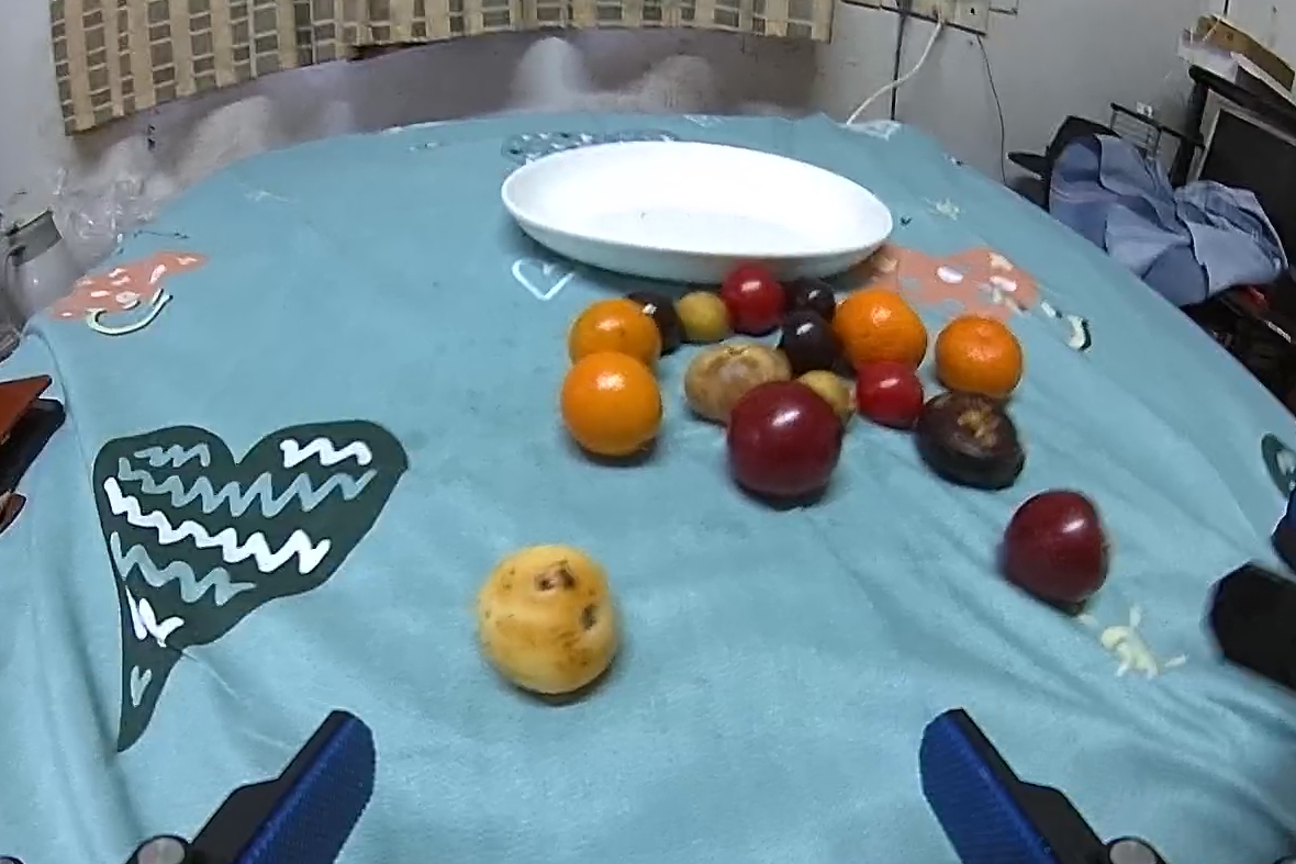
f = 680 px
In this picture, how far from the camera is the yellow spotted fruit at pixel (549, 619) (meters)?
From the lens, the yellow spotted fruit at pixel (549, 619) is about 0.164 m away.

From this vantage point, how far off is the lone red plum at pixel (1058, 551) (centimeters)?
The lone red plum at pixel (1058, 551) appears at a camera distance of 18.9 cm.

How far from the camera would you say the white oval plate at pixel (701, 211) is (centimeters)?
The z-distance from the camera to the white oval plate at pixel (701, 211) is 44.9 cm.

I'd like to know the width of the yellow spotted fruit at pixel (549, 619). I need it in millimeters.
The real width of the yellow spotted fruit at pixel (549, 619) is roughly 37 mm.

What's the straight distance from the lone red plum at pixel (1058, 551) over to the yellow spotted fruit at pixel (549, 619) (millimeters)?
The distance of the lone red plum at pixel (1058, 551) from the yellow spotted fruit at pixel (549, 619) is about 160 mm.

